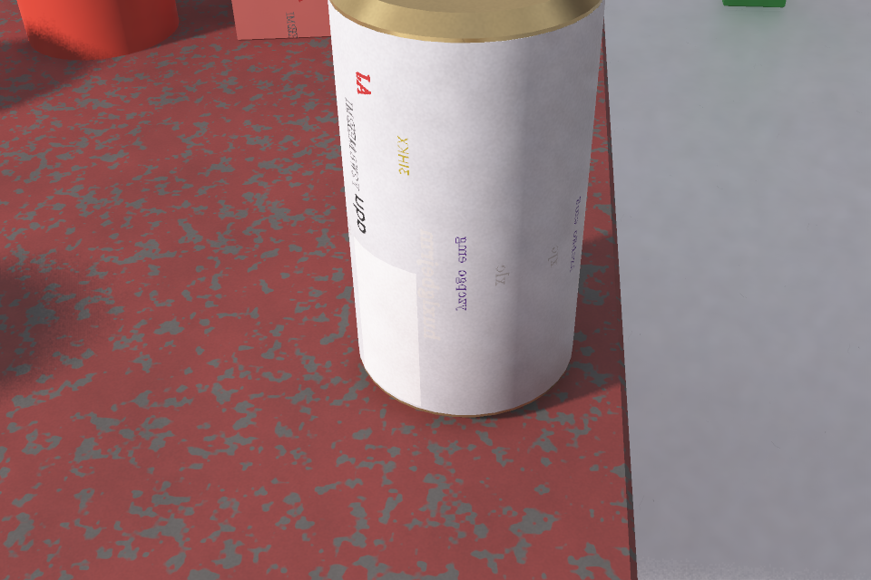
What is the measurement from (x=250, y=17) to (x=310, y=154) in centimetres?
12.2

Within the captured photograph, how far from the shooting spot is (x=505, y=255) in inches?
9.45

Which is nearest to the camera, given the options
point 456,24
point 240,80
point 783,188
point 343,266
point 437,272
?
point 456,24

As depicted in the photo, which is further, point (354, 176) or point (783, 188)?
point (783, 188)

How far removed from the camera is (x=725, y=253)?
5.310 ft

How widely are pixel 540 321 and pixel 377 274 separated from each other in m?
0.046

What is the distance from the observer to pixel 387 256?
247mm

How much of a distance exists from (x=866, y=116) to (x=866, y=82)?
0.522ft

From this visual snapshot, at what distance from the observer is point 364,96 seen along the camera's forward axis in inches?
8.77

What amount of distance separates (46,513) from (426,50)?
0.157m

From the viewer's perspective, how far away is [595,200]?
0.368m

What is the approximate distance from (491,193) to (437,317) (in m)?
0.041

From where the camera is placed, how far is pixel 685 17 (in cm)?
239.1

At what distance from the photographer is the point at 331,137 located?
41.0 centimetres

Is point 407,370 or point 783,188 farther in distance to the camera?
point 783,188

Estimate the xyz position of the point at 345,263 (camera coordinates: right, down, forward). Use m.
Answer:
(-0.032, -0.009, 0.339)

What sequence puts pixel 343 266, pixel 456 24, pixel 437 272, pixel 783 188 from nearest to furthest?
pixel 456 24
pixel 437 272
pixel 343 266
pixel 783 188

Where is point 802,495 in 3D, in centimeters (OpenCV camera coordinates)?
(46.2, 25.9, 121.4)

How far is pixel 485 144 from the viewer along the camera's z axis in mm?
219

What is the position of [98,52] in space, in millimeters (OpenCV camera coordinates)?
(-165, -117, 473)

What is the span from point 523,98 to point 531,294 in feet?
0.191

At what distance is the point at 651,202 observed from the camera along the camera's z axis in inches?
68.63

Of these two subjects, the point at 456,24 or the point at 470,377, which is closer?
the point at 456,24
